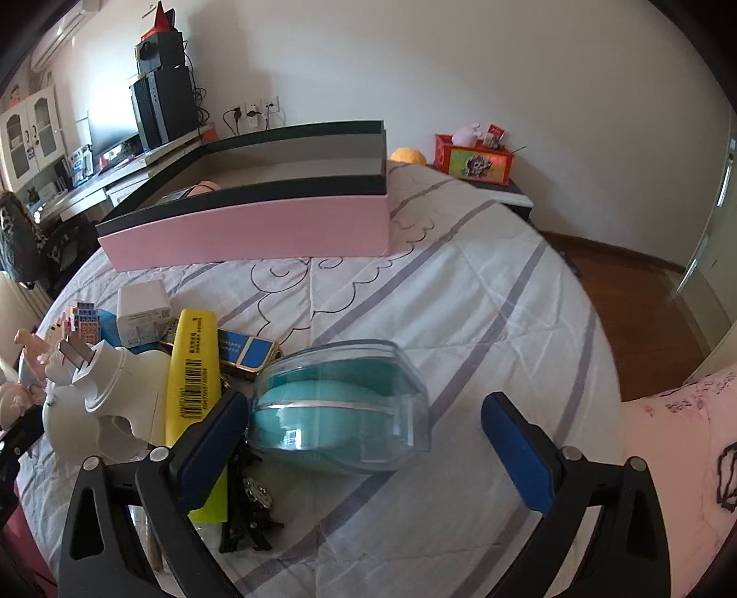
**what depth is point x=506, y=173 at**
102.7 cm, roughly.

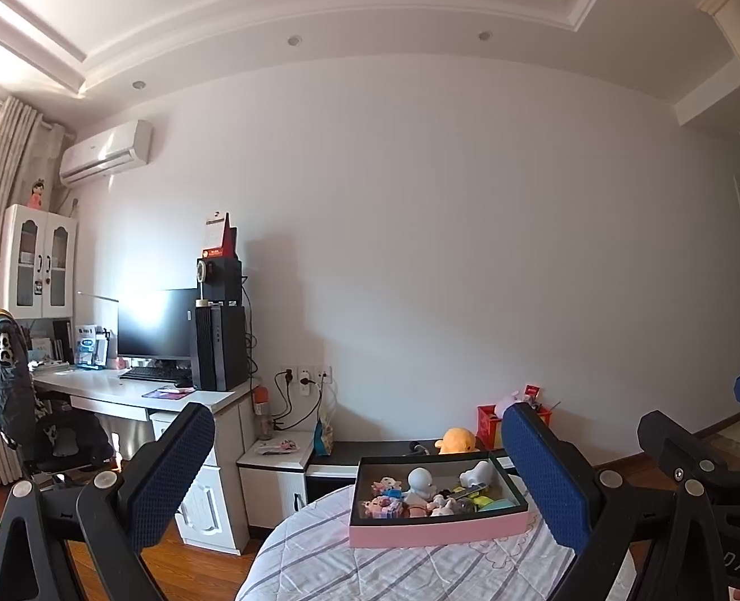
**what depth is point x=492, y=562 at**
37.0 cm, roughly.

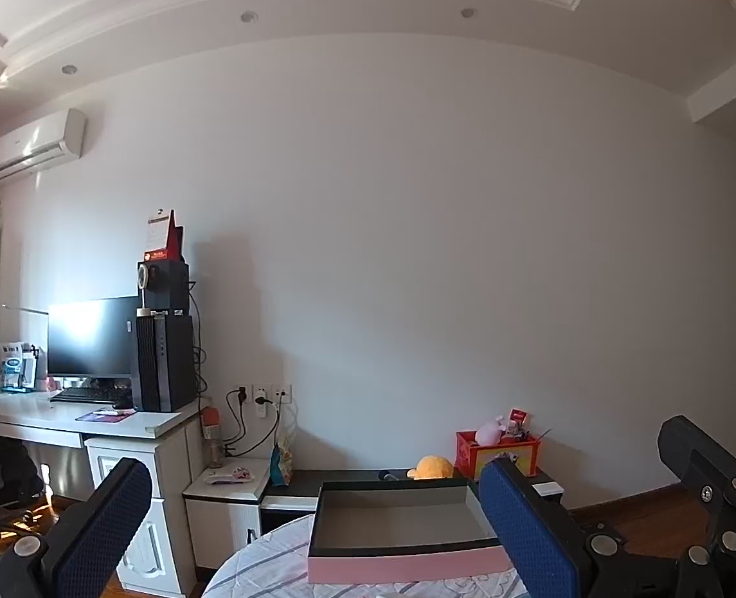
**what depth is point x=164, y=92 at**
175.6 cm, roughly.

